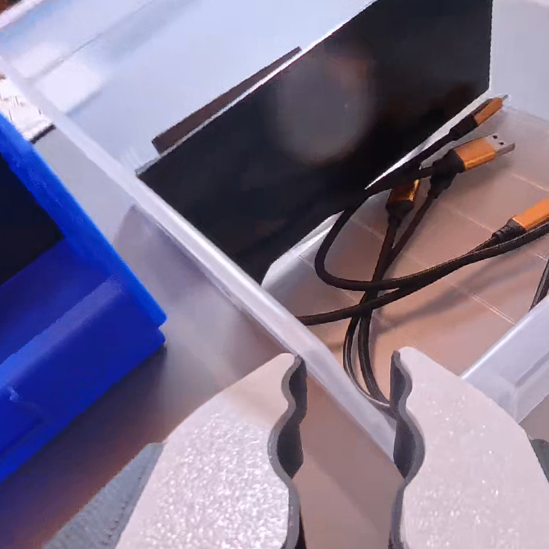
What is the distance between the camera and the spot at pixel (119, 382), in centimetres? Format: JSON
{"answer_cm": 25.0}
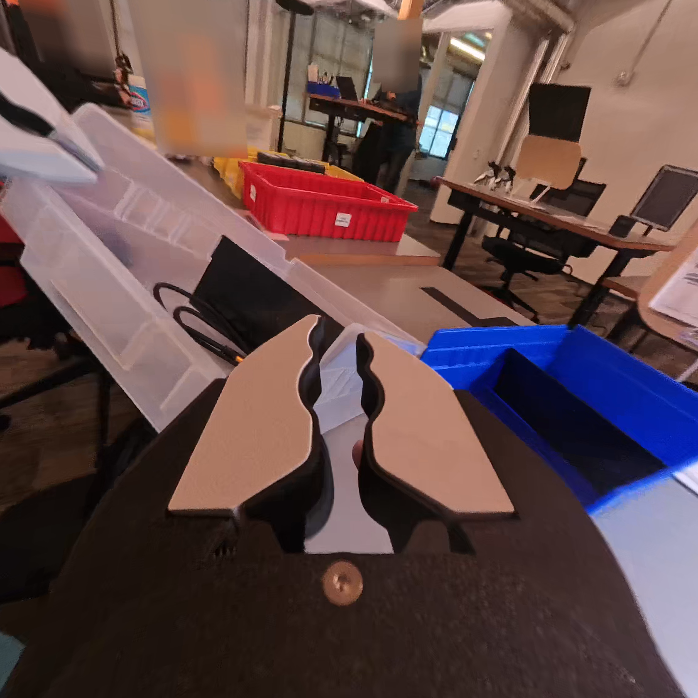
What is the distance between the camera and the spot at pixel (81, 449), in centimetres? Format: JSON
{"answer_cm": 104.9}
